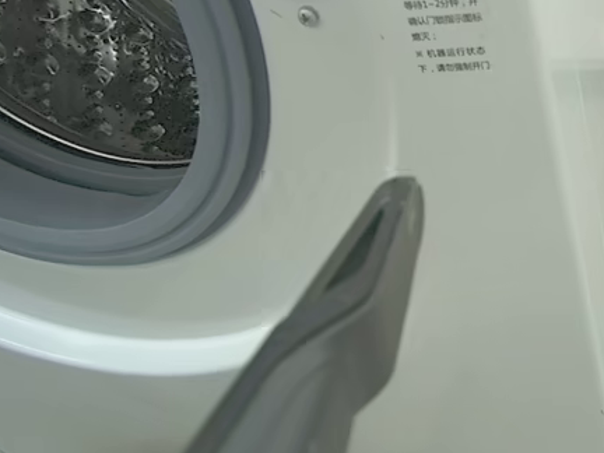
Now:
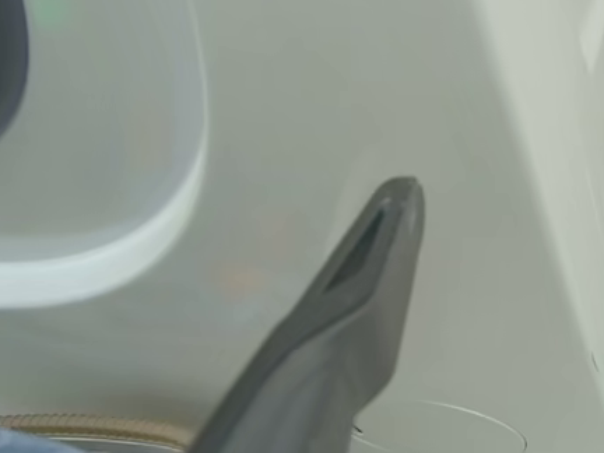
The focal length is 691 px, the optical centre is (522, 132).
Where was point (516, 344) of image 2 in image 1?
[555, 414]
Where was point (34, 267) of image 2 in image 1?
[192, 343]
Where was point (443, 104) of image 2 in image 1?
[532, 235]
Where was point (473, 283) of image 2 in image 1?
[531, 361]
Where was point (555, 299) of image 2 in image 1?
[588, 376]
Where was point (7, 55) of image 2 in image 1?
[242, 190]
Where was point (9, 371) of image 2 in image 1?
[133, 434]
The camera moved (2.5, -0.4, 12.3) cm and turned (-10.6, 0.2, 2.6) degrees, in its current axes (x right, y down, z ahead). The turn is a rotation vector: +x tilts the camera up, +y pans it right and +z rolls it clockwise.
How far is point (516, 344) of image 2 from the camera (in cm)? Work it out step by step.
In image 1: (555, 414)
Lens distortion: small
Corrected for the turn = (555, 414) rotated by (10.6, -0.2, -2.6) degrees = (560, 272)
Disparity in y = 272 − 344 = -72 px
Pixels from centre = 272 − 132 = 140 px
Depth = (focal length × move down − pixels from centre × move ahead) / disparity = (691 × (-0.4) − 140 × 12.3) / (-72) = (-276.4 − 1722) / (-72) = -1998.4 / (-72) = 27.8 cm
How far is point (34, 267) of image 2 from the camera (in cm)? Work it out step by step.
In image 1: (192, 343)
Lens distortion: small
Corrected for the turn = (192, 343) rotated by (10.6, -0.2, -2.6) degrees = (209, 224)
Disparity in x = 209 − 34 = 175 px
Pixels from centre = 209 − 522 = -313 px
Depth = (focal length × move right − pixels from centre × move ahead) / disparity = (691 × 2.5 − (-313) × 12.3) / 175 = (1727.5 − (-3849.9)) / 175 = 5577.4 / 175 = 31.9 cm
